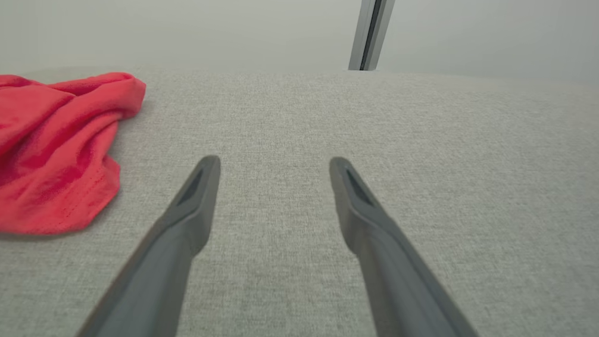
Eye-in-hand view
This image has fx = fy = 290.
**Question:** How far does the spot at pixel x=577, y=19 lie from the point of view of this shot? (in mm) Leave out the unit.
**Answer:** 666

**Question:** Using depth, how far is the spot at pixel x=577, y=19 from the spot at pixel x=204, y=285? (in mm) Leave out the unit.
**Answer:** 965

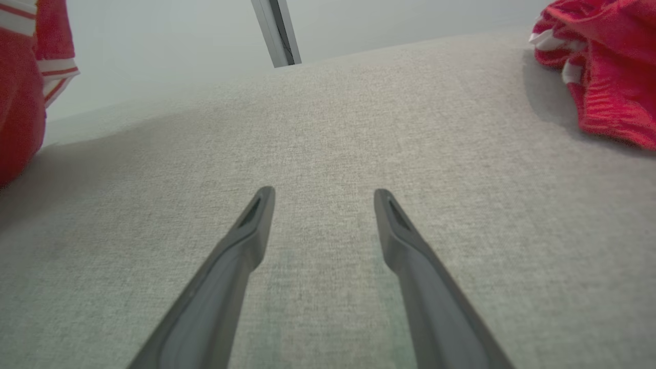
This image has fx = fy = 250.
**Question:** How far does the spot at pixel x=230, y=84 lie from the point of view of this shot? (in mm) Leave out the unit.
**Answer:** 310

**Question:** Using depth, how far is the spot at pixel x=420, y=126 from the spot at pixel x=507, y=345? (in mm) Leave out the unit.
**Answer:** 130

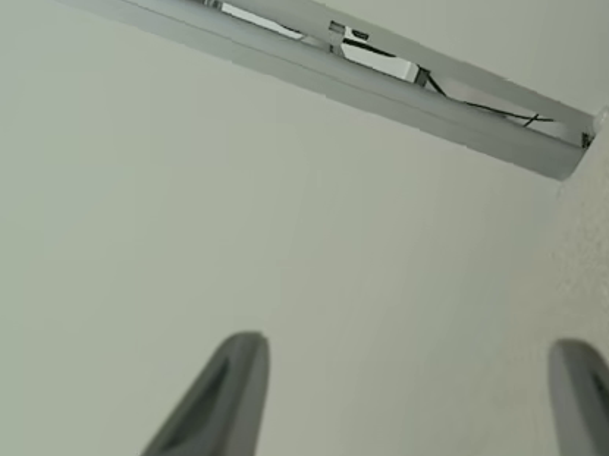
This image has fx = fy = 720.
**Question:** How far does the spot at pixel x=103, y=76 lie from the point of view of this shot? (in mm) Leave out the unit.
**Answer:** 715

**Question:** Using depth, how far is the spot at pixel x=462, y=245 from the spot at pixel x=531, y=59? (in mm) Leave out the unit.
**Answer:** 199

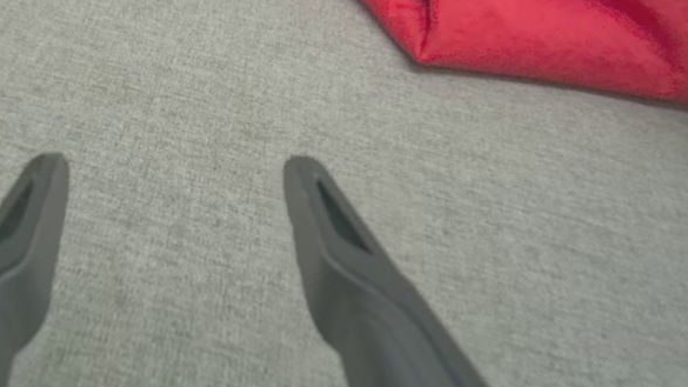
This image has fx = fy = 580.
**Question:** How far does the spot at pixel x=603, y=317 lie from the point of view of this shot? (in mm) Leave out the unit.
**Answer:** 186

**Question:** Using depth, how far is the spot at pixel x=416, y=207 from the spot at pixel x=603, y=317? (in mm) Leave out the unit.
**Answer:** 58

